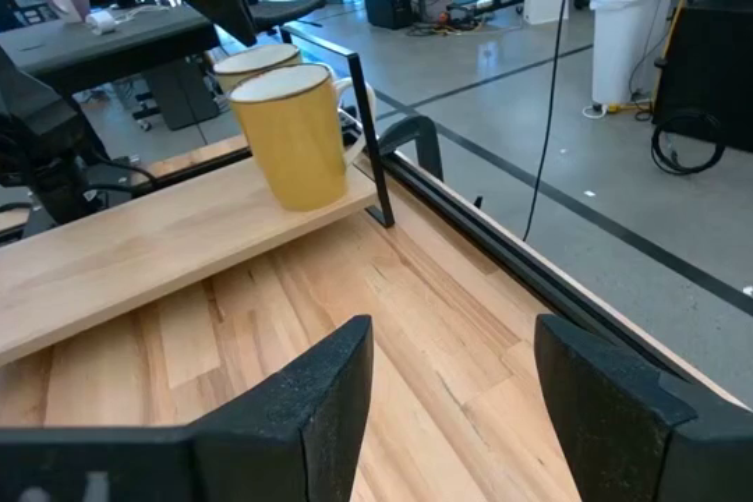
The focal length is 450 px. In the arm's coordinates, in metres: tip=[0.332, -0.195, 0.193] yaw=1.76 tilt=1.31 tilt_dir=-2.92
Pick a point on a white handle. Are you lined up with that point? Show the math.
White handle: pixel (343, 82)
Where the gripper would land if lowered straight down: below the picture
Gap right in the picture: about -0.082 m
Gap up in the picture: about 0.352 m
Picture right, in the arm's axes = (cos(yaw), sin(yaw)) = (cos(1.76), sin(1.76)) = (-0.188, 0.982)
Picture up, in the arm's axes = (-sin(yaw), cos(yaw)) = (-0.982, -0.188)
Move = gap right * picture right + gap up * picture up = -0.082 * (-0.188, 0.982) + 0.352 * (-0.982, -0.188) = (-0.330, -0.147) m
Target = tip + move = (0.332, -0.195) + (-0.330, -0.147) = (0.002, -0.342) m
Distance to move = sqrt((-0.330)^2 + (-0.147)^2) = 0.361 m
Lined up (within 0.02 m)? 0.361 >= 0.02, so no
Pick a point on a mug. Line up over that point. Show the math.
Mug: pixel (285, 102)
Where the gripper would land if lowered straight down: below the picture
Gap right in the picture: about -0.125 m
Gap up in the picture: about 0.303 m
Picture right, in the arm's axes = (cos(yaw), sin(yaw)) = (cos(1.76), sin(1.76)) = (-0.188, 0.982)
Picture up, in the arm's axes = (-sin(yaw), cos(yaw)) = (-0.982, -0.188)
Move = gap right * picture right + gap up * picture up = -0.125 * (-0.188, 0.982) + 0.303 * (-0.982, -0.188) = (-0.274, -0.180) m
Target = tip + move = (0.332, -0.195) + (-0.274, -0.180) = (0.058, -0.375) m
Distance to move = sqrt((-0.274)^2 + (-0.180)^2) = 0.328 m
Already lined up (within 0.02 m)? 0.328 >= 0.02, so no
